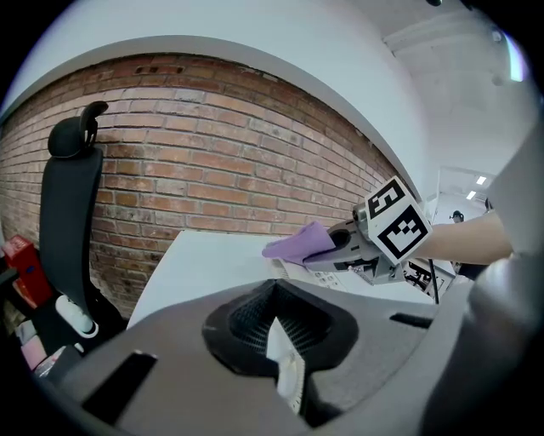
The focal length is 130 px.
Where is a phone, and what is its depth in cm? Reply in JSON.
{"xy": [332, 280], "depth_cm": 27.9}
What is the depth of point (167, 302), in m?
0.162
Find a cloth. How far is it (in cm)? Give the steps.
Position in the image: (296, 245)
Opposite edges: (277, 258), (328, 233)
Apparent size = √((328 − 277)² + (258 − 233)²) = 57 px
Physical size ≈ 9.8 cm
Depth = focal length × physical size ÷ apparent size = 130 × 9.8 ÷ 57 = 22.4 cm
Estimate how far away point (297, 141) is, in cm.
52.3
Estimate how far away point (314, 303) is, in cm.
6.2
